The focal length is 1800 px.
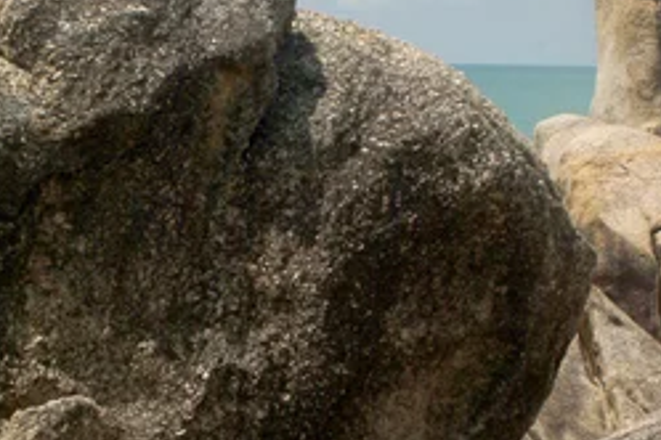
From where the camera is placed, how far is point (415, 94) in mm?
6539

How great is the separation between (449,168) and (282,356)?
0.90m

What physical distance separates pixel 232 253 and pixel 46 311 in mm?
679

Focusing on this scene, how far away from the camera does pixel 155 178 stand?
6.26 m

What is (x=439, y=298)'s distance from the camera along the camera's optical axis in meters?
6.39

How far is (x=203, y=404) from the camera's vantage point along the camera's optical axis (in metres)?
6.06

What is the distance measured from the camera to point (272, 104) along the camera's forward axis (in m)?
6.52

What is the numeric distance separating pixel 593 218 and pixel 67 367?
11.6 metres

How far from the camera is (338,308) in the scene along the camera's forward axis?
624 centimetres

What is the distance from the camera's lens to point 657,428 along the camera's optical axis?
8.89 m

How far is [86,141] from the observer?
6149 millimetres

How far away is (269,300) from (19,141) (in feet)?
3.30

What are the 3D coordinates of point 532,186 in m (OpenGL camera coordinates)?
(0.73, 0.12, -6.51)

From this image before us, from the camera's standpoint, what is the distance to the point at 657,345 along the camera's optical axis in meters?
15.1

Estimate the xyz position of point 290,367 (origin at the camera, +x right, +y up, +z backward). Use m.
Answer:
(-0.14, -0.51, -6.19)

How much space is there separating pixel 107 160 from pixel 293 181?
25.8 inches

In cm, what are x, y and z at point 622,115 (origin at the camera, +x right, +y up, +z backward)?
(370, 132, -2299)

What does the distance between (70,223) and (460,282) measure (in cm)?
140
